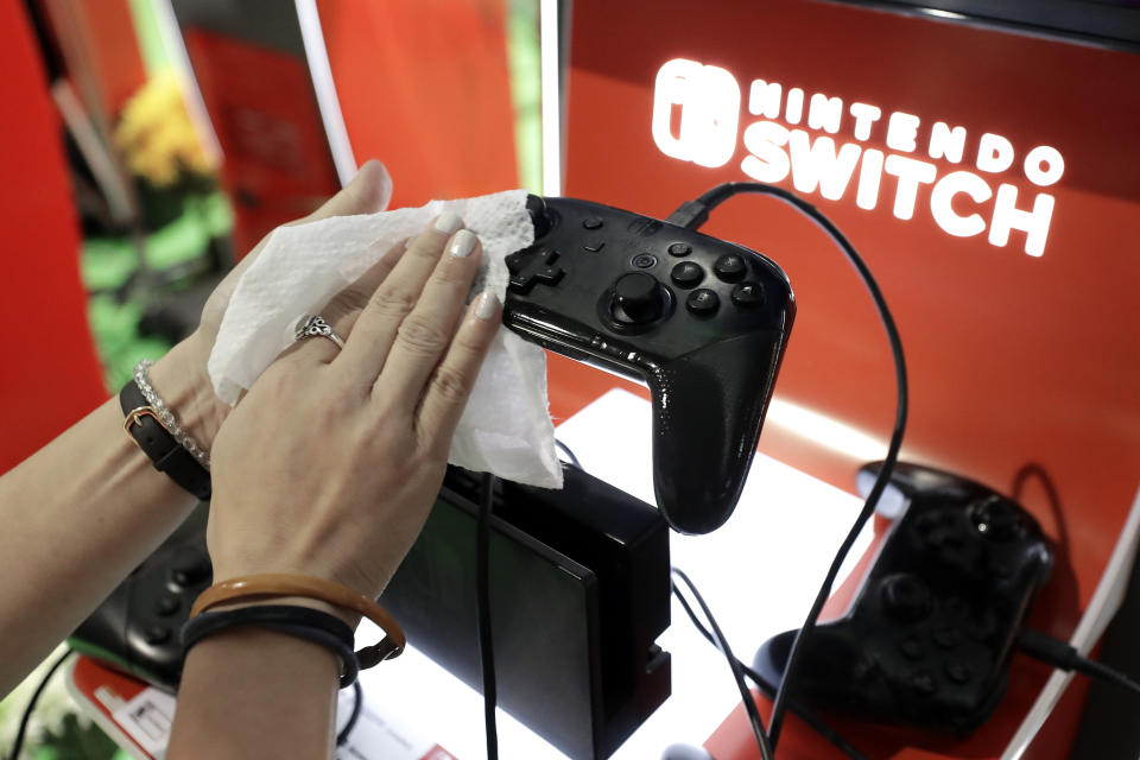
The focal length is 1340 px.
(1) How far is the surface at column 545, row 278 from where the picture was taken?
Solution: 46.8 cm.
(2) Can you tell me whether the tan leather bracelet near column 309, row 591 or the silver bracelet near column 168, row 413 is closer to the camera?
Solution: The tan leather bracelet.
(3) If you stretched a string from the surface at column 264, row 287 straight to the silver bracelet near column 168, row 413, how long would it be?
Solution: 10.3 cm.
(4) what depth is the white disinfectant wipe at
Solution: 48.0 cm.
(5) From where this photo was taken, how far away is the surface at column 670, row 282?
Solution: 46.0 cm.
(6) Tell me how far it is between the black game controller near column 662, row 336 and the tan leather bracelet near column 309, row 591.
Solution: 14.2 cm.
